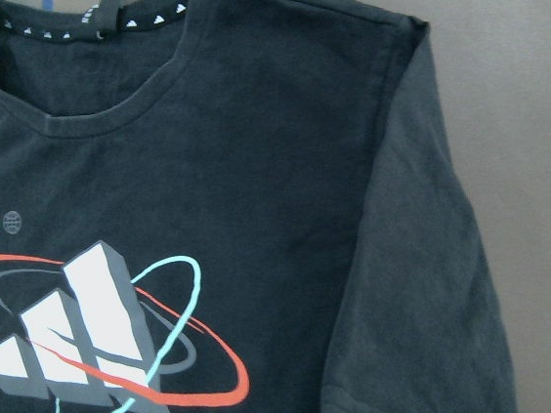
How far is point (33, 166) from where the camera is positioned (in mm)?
343

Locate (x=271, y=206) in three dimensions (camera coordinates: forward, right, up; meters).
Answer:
(0.285, -0.003, 0.000)

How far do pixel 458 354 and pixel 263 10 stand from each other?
0.241 metres

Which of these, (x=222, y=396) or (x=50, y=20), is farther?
(x=50, y=20)

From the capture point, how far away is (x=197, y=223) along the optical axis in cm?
30.2

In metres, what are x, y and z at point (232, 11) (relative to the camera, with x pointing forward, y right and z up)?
(0.303, -0.029, 0.131)

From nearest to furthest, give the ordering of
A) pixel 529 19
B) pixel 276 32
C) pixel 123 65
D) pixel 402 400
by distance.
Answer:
pixel 402 400 → pixel 529 19 → pixel 276 32 → pixel 123 65

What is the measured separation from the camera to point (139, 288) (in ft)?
1.023

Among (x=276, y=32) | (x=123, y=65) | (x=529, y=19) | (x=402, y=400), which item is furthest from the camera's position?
(x=123, y=65)

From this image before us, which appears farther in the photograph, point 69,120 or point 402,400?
point 69,120

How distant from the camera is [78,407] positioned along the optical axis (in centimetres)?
32.0

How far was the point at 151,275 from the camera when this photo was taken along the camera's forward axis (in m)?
0.309

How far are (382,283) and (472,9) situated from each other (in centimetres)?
17.1

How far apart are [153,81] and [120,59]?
0.122 feet

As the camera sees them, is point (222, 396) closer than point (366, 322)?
No

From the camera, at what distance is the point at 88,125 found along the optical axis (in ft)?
1.072

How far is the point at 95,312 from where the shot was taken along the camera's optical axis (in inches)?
12.64

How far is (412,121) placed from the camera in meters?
0.261

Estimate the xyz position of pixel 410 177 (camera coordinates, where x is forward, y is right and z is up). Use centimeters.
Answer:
(25.7, 7.7, 1.7)

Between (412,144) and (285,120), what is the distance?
0.265 ft

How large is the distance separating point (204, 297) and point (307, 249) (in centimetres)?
7.6

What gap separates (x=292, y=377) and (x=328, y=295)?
54 millimetres

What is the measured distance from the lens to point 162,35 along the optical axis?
323 millimetres
